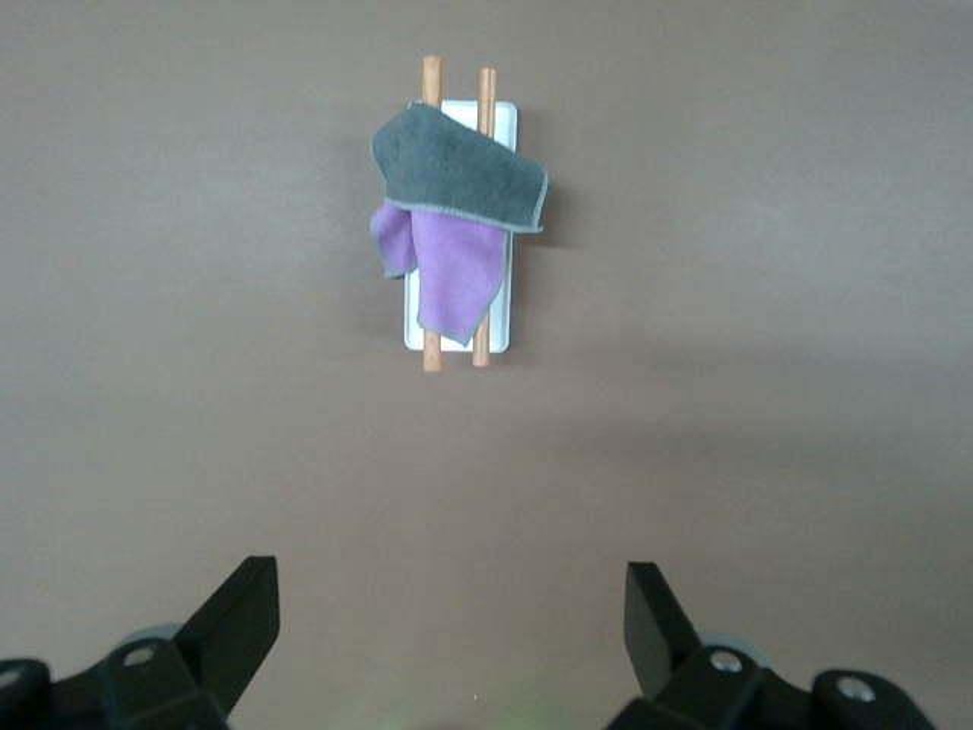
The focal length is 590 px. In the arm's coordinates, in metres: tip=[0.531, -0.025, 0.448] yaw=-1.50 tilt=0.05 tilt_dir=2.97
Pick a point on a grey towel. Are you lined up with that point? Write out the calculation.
Grey towel: at (441, 166)
Spot straight below the gripper: (486, 374)
Offset right in the picture ≈ -0.027 m
Offset up in the picture ≈ 0.179 m
Picture right, in the arm's axes = (cos(yaw), sin(yaw)) = (cos(-1.50), sin(-1.50)) = (0.071, -0.997)
Picture up, in the arm's axes = (-sin(yaw), cos(yaw)) = (0.997, 0.071)
Move = offset right * picture right + offset up * picture up = -0.027 * (0.071, -0.997) + 0.179 * (0.997, 0.071) = (0.177, 0.040) m
Goal = tip + move = (0.531, -0.025) + (0.177, 0.040) = (0.708, 0.015) m
Length of the move = sqrt(0.177^2 + 0.040^2) = 0.181 m
Lined up (within 0.02 m)? 0.181 >= 0.02, so no
